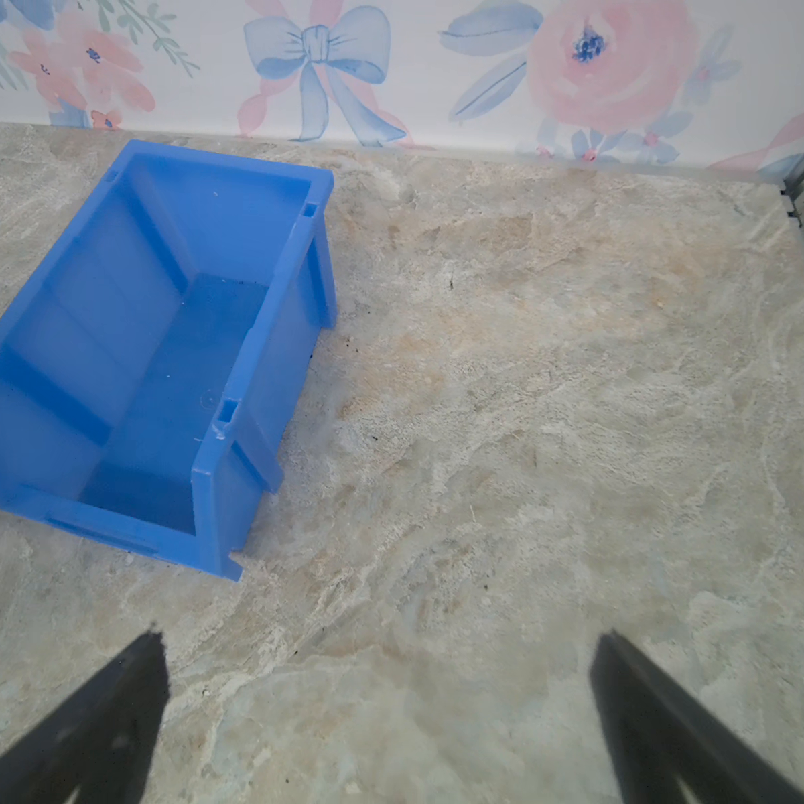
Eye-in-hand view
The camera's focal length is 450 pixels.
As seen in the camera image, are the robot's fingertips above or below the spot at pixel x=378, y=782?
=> Above.
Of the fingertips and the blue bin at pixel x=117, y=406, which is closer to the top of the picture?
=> The blue bin at pixel x=117, y=406.
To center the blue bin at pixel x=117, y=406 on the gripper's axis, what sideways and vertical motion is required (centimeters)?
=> 21 cm to the left, 7 cm down.
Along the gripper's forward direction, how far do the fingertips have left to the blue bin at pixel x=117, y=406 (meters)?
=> 0.24 m forward.
